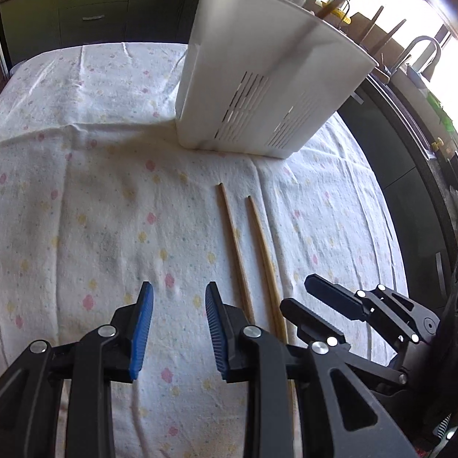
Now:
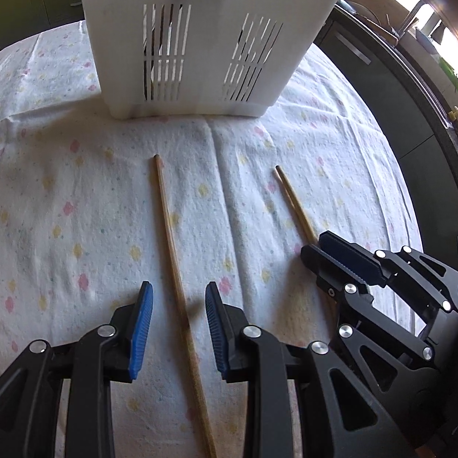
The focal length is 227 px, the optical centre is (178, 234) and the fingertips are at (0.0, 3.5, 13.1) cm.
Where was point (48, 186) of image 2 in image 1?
[129, 197]
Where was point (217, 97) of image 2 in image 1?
[264, 142]
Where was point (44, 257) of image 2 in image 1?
[131, 259]
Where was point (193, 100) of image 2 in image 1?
[248, 143]
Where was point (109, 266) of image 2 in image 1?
[191, 267]
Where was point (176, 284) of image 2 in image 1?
[243, 282]
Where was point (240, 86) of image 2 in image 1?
[282, 137]
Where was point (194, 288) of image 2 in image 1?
[253, 284]
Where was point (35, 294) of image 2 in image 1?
[120, 292]
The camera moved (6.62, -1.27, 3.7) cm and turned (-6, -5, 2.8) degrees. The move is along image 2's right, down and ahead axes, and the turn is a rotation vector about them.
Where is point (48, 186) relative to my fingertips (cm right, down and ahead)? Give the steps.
Match in image 1: (129, 197)
Lens distortion: too large to triangulate
Estimated depth ≈ 13.8 cm
Right of the camera ≈ -9.1 cm
Down from the camera ≈ -3.3 cm
Offset = (right, down, depth) - fingertips = (-9.1, -3.3, 13.8) - (0.0, 3.5, 13.1) = (-9.1, -6.8, 0.7) cm
Would closing now pinch that exact spot? no
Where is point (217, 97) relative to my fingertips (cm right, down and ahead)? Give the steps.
Match in image 1: (264, 142)
Lens distortion: too large to triangulate
Estimated depth ≈ 14.1 cm
Right of the camera ≈ 2.8 cm
Down from the camera ≈ -9.9 cm
Offset = (right, down, depth) - fingertips = (2.8, -9.9, 14.1) - (0.0, 3.5, 13.1) = (2.8, -13.4, 1.0) cm
Would closing now pinch that exact spot? no
